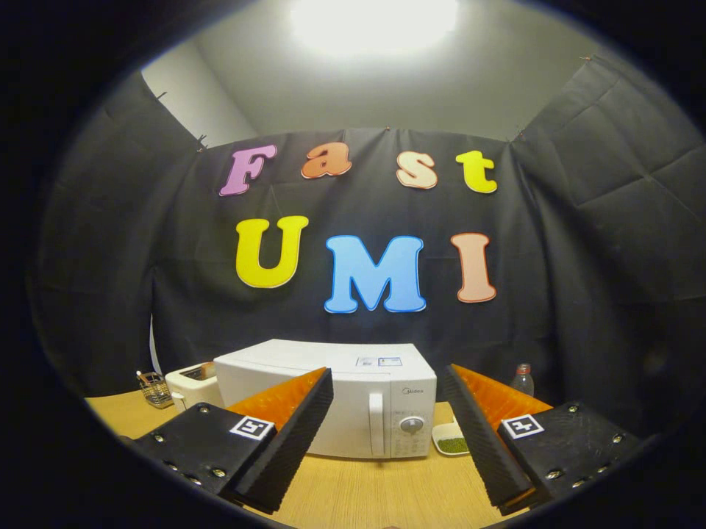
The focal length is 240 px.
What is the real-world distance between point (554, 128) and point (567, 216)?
17.09 inches

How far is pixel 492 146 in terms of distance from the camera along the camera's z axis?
944 mm

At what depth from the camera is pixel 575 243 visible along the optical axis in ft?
1.67

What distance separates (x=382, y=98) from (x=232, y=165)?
4.591ft

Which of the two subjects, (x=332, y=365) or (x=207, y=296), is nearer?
(x=332, y=365)

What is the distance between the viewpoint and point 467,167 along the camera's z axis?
92.5 cm

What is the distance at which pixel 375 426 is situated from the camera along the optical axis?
0.30 m

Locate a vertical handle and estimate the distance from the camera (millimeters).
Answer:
(376,425), 297 millimeters

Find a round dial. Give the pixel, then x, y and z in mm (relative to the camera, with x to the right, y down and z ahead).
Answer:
[412, 425], at (80, 288, 287)

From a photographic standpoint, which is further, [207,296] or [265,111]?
[265,111]

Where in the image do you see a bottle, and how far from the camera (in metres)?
(523,380), 0.313 metres

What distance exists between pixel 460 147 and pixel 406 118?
104.8 centimetres

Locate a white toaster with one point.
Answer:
[190,385]

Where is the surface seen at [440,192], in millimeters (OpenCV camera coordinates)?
(345, -342, 899)

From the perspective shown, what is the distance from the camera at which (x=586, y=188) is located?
43.0 centimetres

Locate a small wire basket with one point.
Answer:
(152, 389)

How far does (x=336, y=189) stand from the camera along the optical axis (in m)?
0.94

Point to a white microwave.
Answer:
[347, 397]

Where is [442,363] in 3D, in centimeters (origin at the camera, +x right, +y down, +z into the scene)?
(29.2, 38.5, 70.9)

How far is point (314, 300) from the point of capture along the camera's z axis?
0.82 meters

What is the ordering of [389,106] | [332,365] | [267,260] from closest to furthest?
[332,365]
[267,260]
[389,106]

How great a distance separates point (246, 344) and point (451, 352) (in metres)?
0.74

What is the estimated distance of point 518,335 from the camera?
0.68m
